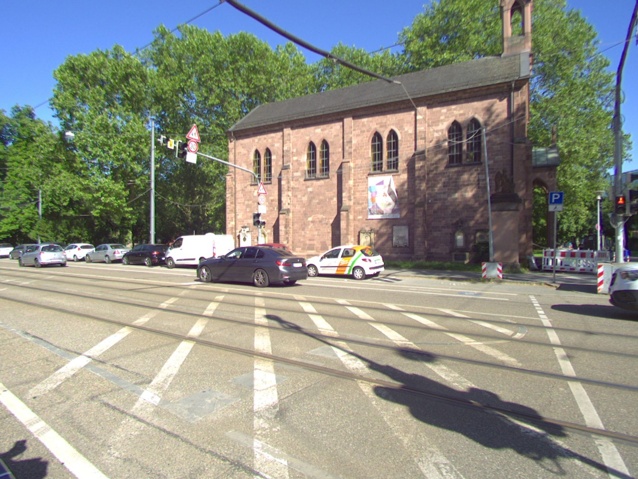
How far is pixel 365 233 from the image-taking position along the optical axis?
83.1 ft

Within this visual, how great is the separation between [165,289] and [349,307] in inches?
277

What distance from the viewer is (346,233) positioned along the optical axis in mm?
25350

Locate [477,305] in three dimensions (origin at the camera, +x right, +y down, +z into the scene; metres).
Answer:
(3.99, 1.61, 10.54)

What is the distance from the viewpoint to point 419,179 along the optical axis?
2358cm

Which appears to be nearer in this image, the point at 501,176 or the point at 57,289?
the point at 57,289

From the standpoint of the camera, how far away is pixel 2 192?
53.7 meters

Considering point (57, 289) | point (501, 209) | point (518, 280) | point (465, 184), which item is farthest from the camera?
point (465, 184)

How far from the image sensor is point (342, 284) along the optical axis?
53.5 feet

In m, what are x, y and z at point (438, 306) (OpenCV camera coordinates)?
(2.89, 1.59, 10.07)

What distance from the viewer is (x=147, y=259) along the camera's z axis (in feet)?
86.2

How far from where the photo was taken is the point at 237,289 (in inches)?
552

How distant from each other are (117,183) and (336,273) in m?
34.1

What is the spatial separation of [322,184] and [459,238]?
916cm

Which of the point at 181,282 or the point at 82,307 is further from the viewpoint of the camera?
the point at 181,282

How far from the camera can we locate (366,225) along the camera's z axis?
25.5 meters

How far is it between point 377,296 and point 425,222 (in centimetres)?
1213

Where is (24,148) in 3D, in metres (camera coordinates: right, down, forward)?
(-39.34, -11.76, 51.58)

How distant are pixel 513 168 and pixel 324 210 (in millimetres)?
11069

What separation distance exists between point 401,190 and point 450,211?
10.0ft

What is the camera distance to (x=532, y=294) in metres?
13.9

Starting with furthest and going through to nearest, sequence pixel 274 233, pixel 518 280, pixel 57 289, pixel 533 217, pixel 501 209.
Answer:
pixel 274 233 → pixel 533 217 → pixel 501 209 → pixel 518 280 → pixel 57 289

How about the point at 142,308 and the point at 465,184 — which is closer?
the point at 142,308
